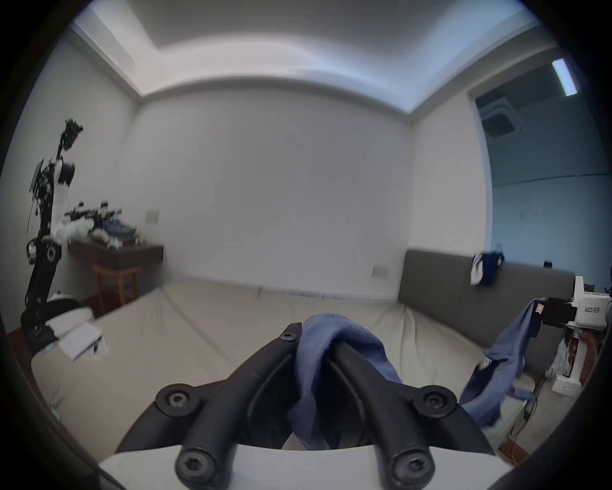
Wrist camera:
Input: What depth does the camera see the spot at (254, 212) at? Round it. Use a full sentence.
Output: In this image, the depth of the spot at (254, 212) is roughly 142 cm.
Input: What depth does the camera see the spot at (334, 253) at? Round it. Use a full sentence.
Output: In this image, the depth of the spot at (334, 253) is roughly 152 cm.
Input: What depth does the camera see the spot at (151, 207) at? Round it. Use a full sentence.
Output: In this image, the depth of the spot at (151, 207) is roughly 128 cm.
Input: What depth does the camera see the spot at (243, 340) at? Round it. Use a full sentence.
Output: In this image, the depth of the spot at (243, 340) is roughly 69 cm.
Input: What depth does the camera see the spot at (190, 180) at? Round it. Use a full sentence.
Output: In this image, the depth of the spot at (190, 180) is roughly 132 cm.
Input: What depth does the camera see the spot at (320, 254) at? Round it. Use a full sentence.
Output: In this image, the depth of the spot at (320, 254) is roughly 151 cm.
